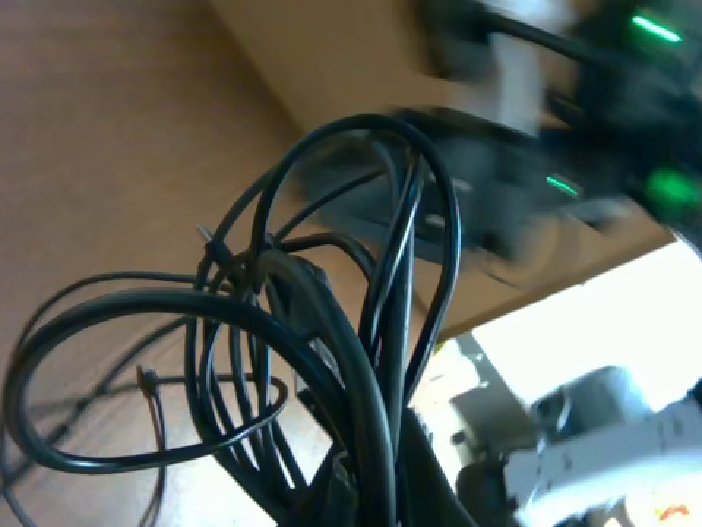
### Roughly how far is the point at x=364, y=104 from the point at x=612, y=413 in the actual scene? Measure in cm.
approximately 233.6 centimetres

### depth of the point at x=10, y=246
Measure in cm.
approximately 37.0 centimetres

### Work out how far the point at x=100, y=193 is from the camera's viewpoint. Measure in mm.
approximately 460 millimetres

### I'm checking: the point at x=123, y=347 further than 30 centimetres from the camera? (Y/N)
Y

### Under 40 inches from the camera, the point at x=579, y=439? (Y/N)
Y

